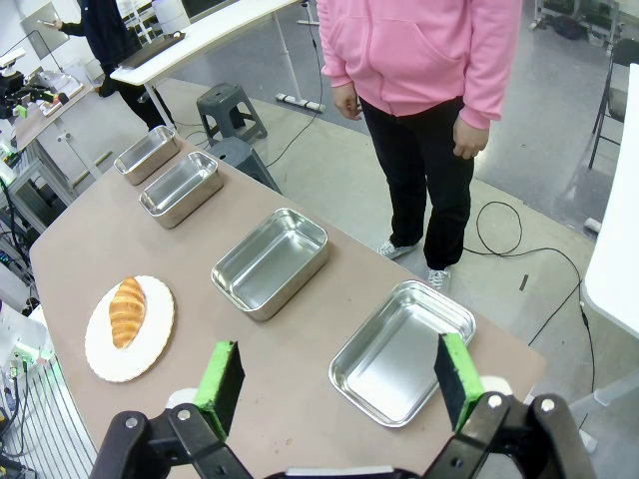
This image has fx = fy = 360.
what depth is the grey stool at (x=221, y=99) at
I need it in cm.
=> That's 214.8cm.
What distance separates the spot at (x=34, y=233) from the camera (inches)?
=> The depth is 84.4in.
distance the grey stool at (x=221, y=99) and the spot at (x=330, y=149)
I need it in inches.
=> Around 31.4in.
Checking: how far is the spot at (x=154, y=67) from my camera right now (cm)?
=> 152.8cm, roughly.
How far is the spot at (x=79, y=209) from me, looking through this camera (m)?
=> Somewhere near 0.904m.
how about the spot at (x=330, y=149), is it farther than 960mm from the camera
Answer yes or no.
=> Yes
